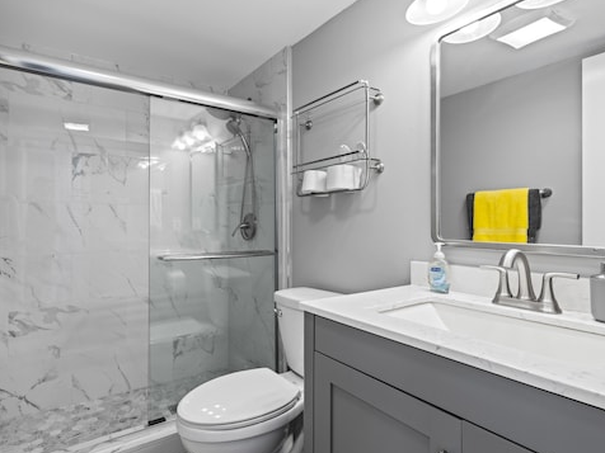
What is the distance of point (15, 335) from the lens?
188 cm

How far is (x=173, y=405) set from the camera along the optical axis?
1.85 metres

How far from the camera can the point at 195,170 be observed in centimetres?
204

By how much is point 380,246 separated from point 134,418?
1.61 metres

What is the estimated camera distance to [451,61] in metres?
1.30

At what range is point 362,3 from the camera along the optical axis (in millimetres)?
1621

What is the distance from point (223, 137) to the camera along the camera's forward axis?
204 cm

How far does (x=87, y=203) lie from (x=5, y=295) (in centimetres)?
67

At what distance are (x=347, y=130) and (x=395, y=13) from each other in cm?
50

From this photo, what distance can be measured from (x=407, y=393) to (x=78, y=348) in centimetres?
210

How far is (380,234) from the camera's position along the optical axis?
5.07 feet

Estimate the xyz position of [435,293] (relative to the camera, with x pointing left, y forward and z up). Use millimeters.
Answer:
(-436, 1225, -224)

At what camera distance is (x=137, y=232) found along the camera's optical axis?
7.38 feet

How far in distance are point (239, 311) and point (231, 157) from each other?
3.08 feet

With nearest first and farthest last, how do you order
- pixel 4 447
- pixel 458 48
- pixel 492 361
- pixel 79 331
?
1. pixel 492 361
2. pixel 458 48
3. pixel 4 447
4. pixel 79 331

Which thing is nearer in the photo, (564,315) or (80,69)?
(564,315)

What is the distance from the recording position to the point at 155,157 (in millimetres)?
2057

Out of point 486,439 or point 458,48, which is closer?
point 486,439

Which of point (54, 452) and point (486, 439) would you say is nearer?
point (486, 439)

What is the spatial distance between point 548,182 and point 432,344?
0.67 meters

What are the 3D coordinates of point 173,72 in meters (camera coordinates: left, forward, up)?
(0.90, 2.37, 1.07)

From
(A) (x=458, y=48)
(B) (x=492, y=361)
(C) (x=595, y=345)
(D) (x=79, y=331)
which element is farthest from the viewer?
(D) (x=79, y=331)

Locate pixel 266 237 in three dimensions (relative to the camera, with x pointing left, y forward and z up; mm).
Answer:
(227, 2110, -68)
